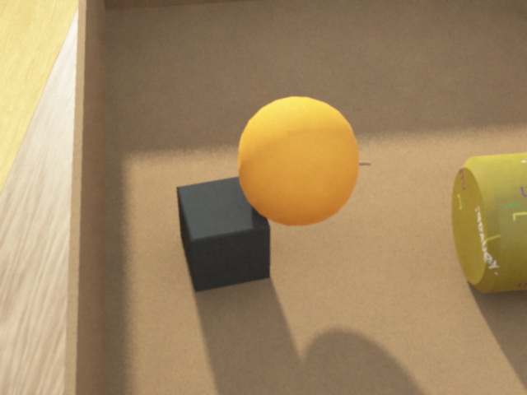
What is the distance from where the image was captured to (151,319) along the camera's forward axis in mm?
623

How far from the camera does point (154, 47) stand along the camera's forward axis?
2.735 feet

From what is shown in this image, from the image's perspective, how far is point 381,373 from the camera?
0.594m

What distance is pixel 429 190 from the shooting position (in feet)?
2.325

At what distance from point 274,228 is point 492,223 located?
0.537 ft

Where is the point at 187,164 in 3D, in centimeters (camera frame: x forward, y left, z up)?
(72.8, 5.7, 2.5)

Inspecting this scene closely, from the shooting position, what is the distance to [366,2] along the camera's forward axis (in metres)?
0.884

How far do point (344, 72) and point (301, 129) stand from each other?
24.7 cm

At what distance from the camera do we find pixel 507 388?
58.7cm

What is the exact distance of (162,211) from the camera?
2.274 ft

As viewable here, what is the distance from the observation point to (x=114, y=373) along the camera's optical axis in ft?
1.949

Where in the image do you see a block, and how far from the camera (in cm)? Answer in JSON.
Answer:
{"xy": [222, 234], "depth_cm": 60.7}

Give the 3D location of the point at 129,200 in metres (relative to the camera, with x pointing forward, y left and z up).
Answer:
(0.701, 0.097, -0.002)

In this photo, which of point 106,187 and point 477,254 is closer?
point 477,254

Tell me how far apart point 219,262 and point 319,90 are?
0.740ft

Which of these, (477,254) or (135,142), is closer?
(477,254)

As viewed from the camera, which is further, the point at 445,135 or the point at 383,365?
the point at 445,135

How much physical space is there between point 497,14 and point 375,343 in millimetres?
392
